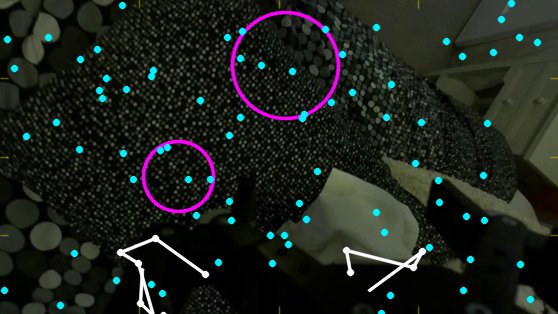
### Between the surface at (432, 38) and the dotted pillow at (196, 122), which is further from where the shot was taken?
The surface at (432, 38) is more distant.

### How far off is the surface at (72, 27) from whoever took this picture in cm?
The surface at (72, 27) sits about 47.8 centimeters away.

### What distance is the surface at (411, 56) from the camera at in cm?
Around 140.3 centimeters.

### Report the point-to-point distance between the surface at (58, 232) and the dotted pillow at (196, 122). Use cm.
Just about 31.0 centimeters.

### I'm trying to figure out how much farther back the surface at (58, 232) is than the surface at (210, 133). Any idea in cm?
Something like 8.5 centimeters.

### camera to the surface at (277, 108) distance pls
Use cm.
I'd estimate 45.8 centimeters.

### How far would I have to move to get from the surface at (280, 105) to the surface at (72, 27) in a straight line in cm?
My estimate is 33.4 centimeters.

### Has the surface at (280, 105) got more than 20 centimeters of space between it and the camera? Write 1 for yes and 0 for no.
1

